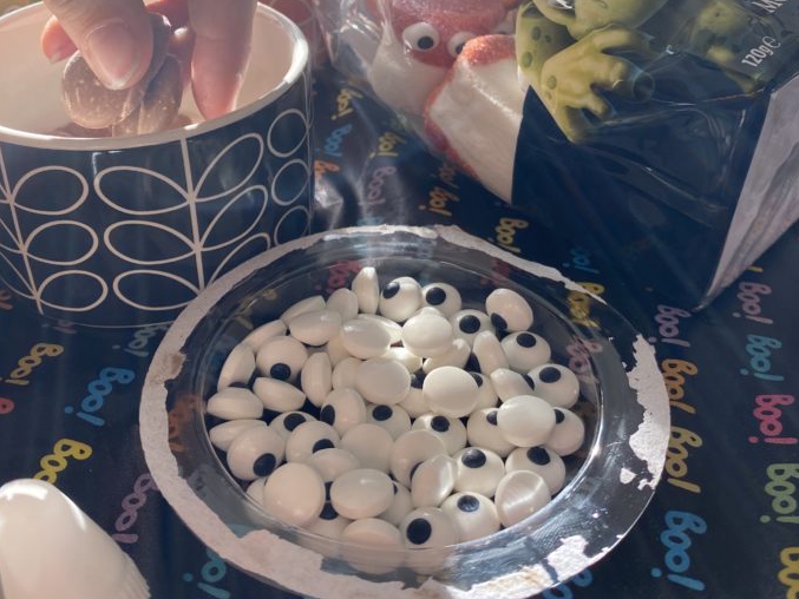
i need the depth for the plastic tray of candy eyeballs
The plastic tray of candy eyeballs sits about 0.344 metres away.
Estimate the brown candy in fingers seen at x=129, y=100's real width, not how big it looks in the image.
0.030 metres
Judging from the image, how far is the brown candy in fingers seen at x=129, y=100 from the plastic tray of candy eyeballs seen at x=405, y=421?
Straight line: 0.104 metres.
